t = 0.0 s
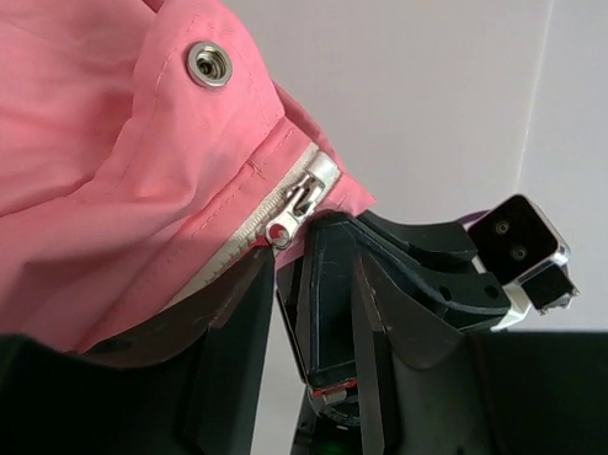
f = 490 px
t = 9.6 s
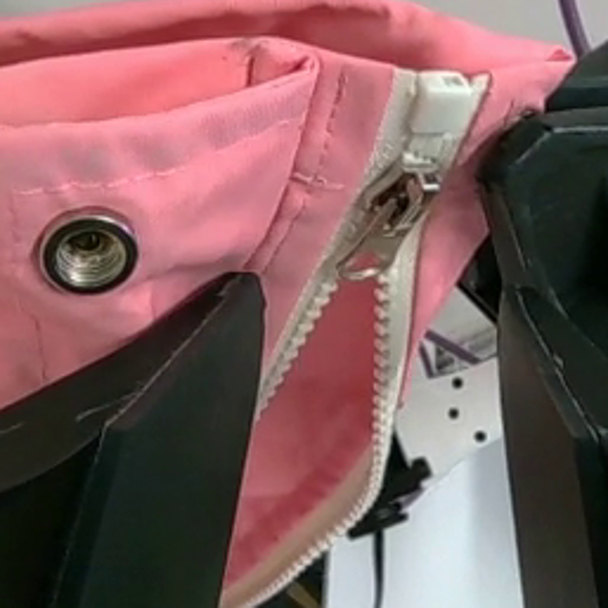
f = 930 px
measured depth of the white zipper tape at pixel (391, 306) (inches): 6.4
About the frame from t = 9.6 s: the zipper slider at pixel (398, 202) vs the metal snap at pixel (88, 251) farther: zipper slider
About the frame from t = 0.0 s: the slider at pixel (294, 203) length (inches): 1.2
